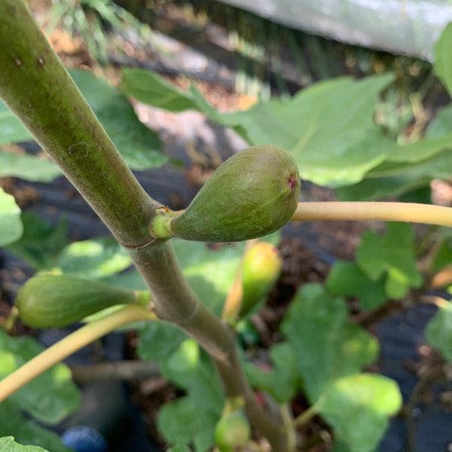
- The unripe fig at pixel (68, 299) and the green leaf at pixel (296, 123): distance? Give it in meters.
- 0.179 m
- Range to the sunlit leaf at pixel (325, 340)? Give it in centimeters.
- 48.5 cm
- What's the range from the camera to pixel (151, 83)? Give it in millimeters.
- 370 mm
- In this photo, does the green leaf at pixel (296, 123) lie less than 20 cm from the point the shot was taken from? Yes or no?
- No
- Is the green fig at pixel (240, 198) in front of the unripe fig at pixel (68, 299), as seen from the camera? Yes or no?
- Yes
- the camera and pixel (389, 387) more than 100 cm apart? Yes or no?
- No
